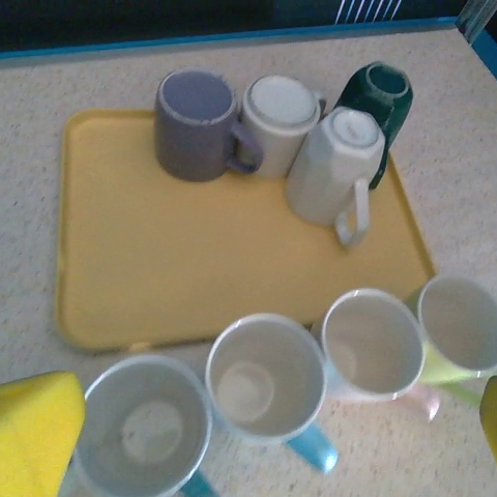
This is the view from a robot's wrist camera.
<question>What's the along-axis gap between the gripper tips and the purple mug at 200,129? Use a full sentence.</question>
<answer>The gripper's remaining advance to be level with the purple mug at 200,129 is 31.4 cm.</answer>
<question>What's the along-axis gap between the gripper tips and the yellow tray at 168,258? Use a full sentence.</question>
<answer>The gripper's remaining advance to be level with the yellow tray at 168,258 is 27.9 cm.</answer>
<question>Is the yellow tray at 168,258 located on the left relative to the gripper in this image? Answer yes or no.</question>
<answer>yes</answer>
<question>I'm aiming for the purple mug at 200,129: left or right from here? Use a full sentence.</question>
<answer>To grasp the purple mug at 200,129, the jaws have to slide left.</answer>
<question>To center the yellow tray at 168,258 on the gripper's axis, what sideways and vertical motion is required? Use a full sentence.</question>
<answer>The in-plane displacement from the gripper axis to the yellow tray at 168,258 amounts to 11.2 cm left and 11.6 cm down.</answer>
